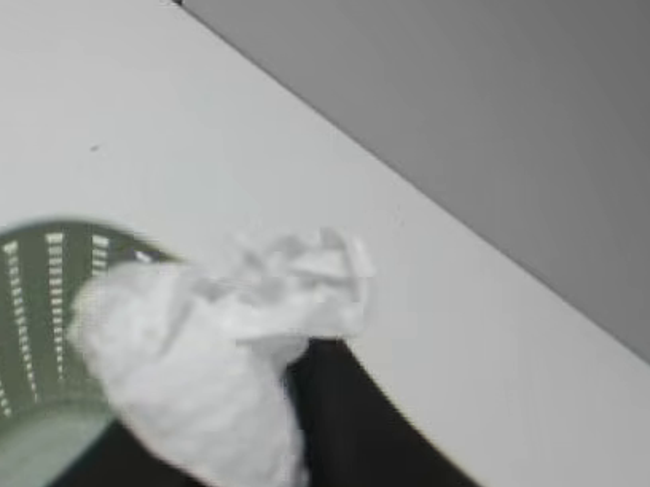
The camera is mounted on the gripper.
From the camera's viewpoint, the farther of the surface at [75, 357] and the surface at [448, 137] is the surface at [448, 137].
From the camera's viewpoint, the farther of the surface at [314, 341] and the surface at [615, 194] is the surface at [615, 194].
From the camera's viewpoint, the farther of the surface at [140, 261] and the surface at [646, 196] is the surface at [646, 196].
From the viewpoint of this photo, the surface at [11, 115] is 327 mm away.
The distance of the surface at [140, 261] from the surface at [75, 357] is about 59 mm.
In the real scene, the surface at [615, 194] and the surface at [646, 196] are separated by 11 mm, point to point.
